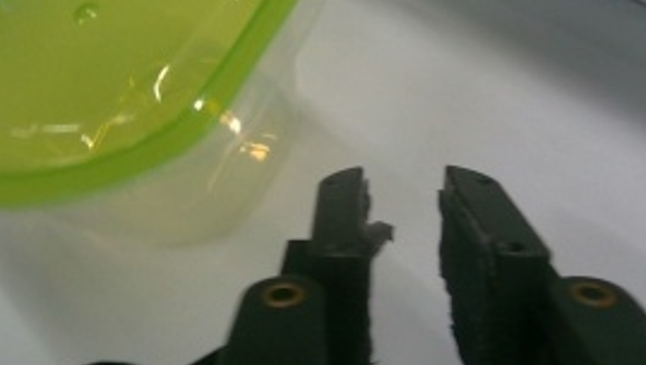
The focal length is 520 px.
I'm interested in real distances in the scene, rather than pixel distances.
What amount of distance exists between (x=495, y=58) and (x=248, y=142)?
88 millimetres

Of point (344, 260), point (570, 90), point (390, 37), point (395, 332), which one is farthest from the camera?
point (390, 37)

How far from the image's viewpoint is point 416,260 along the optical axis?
5.73 inches

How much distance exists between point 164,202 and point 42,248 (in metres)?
0.04

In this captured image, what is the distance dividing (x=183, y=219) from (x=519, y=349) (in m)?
0.12

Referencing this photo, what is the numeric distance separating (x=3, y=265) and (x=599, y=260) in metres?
0.18

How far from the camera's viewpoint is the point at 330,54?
18.8 centimetres

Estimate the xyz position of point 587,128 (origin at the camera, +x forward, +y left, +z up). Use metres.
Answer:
(0.154, -0.081, 0.017)

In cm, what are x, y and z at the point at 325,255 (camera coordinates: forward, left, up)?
(7.7, -0.1, -1.1)

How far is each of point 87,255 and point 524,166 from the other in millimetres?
138

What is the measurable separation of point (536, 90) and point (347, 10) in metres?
0.08

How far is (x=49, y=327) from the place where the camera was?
0.16 meters

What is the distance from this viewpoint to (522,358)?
0.243 feet

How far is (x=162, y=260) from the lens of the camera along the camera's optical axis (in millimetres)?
163

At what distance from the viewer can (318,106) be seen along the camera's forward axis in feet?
0.58

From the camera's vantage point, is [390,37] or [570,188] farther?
[390,37]

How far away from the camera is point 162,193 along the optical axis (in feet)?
0.57

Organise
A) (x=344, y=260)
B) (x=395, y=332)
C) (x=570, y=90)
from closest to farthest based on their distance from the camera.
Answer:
(x=344, y=260), (x=395, y=332), (x=570, y=90)

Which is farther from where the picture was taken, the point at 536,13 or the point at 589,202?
the point at 536,13

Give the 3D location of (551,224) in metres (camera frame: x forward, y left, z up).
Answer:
(0.142, -0.064, -0.012)

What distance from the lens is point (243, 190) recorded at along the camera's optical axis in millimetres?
168

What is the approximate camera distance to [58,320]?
0.528ft
